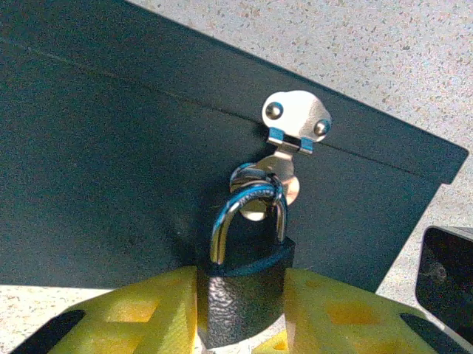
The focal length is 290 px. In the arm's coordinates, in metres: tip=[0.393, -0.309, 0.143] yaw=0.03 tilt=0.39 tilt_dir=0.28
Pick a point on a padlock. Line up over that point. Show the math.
Padlock: pixel (239, 299)
Where the gripper would land: (240, 282)
Error right in the image ≈ -0.005 m
Error up in the image ≈ 0.005 m (measured in the arm's xy plane; from this camera angle, the point appears below the landing spot)
Image right, in the arm's axes = (cos(yaw), sin(yaw)) = (cos(0.03), sin(0.03)) = (1.000, 0.030)
Image up, in the arm's axes = (-sin(yaw), cos(yaw)) = (-0.030, 1.000)
Move = error right · image right + error up · image up = -0.005 · (1.000, 0.030) + 0.005 · (-0.030, 1.000) = (-0.005, 0.005) m
Target = tip + move = (0.393, -0.309) + (-0.005, 0.005) = (0.388, -0.304) m
Distance to move = √((-0.005)² + 0.005²) = 0.007 m
Lined up already (within 0.02 m)? 0.007 < 0.02, so yes
